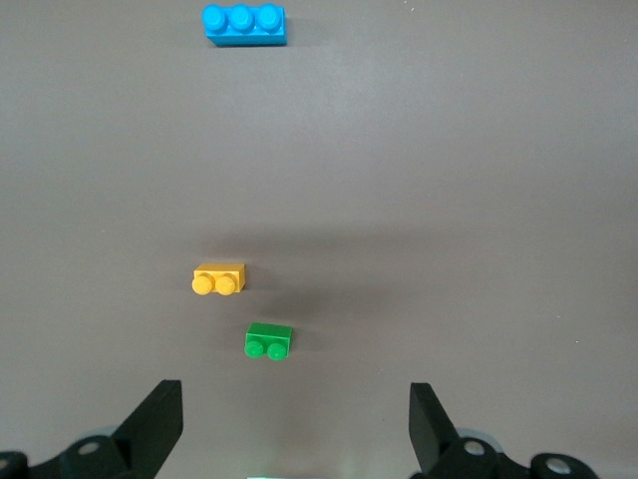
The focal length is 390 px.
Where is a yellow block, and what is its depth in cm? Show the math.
Position in the image: (224, 278)
Endpoints: (193, 279), (244, 279)
Apparent span = 244 - 193 = 51 px
True span ~ 6.7 cm
Distance from the camera = focal length * true span / apparent span = 390 * 6.7 / 51 = 51.2 cm
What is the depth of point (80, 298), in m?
0.586
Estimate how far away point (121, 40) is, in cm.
48.4
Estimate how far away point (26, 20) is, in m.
0.479
